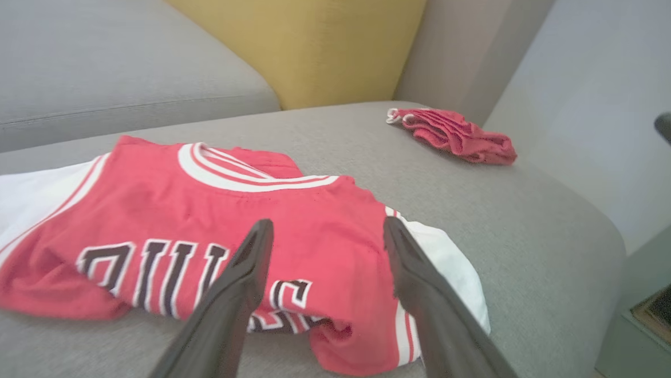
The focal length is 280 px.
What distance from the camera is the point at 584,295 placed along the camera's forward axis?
0.291 meters

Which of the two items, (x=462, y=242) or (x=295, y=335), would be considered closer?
(x=295, y=335)

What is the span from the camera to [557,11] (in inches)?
27.25

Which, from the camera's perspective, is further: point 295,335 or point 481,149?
point 481,149

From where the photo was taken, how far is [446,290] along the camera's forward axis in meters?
0.072

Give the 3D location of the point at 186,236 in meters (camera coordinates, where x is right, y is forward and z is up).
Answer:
(-0.093, 0.170, -0.030)

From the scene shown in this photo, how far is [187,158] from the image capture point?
23.4 cm

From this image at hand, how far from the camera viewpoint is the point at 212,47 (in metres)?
0.683

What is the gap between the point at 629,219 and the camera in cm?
67.3

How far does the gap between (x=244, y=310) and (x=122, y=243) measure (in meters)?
0.130

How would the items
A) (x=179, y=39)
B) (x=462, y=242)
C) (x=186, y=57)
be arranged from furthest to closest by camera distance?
(x=179, y=39), (x=186, y=57), (x=462, y=242)

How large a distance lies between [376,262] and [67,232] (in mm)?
189

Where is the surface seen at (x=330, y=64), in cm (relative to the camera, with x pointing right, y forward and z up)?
(-1.2, 59.5, 26.1)

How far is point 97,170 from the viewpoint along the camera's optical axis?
0.739 feet

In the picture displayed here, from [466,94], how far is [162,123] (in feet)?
2.160

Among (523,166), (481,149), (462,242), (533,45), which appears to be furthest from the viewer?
(533,45)

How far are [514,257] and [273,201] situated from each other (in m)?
0.265

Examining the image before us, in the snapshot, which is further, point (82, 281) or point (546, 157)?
point (546, 157)

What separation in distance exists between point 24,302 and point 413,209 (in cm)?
31.4

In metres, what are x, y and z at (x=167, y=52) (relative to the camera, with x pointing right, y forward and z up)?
(-0.345, 0.565, 0.281)

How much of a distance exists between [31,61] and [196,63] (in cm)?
26.3

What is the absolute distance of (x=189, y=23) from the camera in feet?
2.665

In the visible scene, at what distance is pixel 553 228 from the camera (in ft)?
1.201
